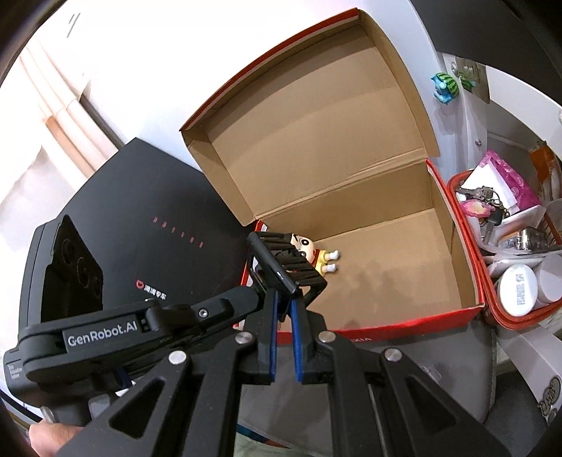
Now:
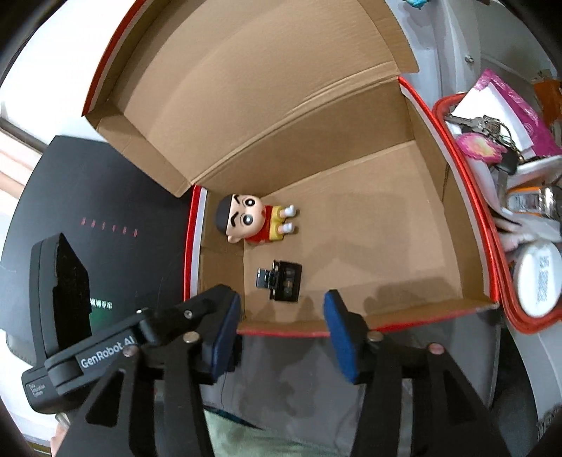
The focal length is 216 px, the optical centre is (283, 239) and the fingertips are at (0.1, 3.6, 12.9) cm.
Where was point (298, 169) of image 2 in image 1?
[345, 223]
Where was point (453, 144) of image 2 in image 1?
[458, 208]
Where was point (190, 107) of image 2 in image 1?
[274, 155]
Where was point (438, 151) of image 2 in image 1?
[448, 214]
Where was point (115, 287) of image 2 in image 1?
[176, 283]
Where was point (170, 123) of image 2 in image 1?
[253, 164]
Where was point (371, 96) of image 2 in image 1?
[407, 172]
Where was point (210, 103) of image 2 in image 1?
[291, 157]
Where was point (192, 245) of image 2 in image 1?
[250, 268]
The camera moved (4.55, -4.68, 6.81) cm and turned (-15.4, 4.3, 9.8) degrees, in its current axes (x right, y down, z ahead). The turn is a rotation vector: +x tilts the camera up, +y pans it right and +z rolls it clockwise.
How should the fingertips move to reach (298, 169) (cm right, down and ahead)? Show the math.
In image 1: (345, 223)
Lens distortion: small
Corrected for the turn = (345, 223) rotated by (15.4, -4.3, -9.8) degrees = (322, 153)
Disparity in x = 322 - 298 = 24 px
Pixels from centre = 322 - 283 = 39 px
Depth = (focal length × move right - pixels from centre × move ahead) / disparity = (216 × 4.55 - 39 × 6.81) / 24 = (982.8 - 265.59) / 24 = 717.21 / 24 = 29.9 cm
Right of the camera ≈ 2.1 cm
Down from the camera ≈ -10.1 cm
From the fingertips = (right, down, depth) - fingertips = (2.1, -10.1, 29.9) - (0.1, 3.6, 12.9) = (2.0, -13.7, 17.0) cm
Is that point where the fingertips would close? no
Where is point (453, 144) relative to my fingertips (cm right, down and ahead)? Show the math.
In image 1: (458, 208)
Lens distortion: too large to triangulate
Depth by eye ≈ 11.4 cm
Right of the camera ≈ 13.0 cm
Down from the camera ≈ -7.3 cm
From the fingertips = (right, down, depth) - fingertips = (13.0, -7.3, 11.4) - (0.1, 3.6, 12.9) = (12.9, -10.9, -1.5) cm
Is that point where the fingertips would close? no
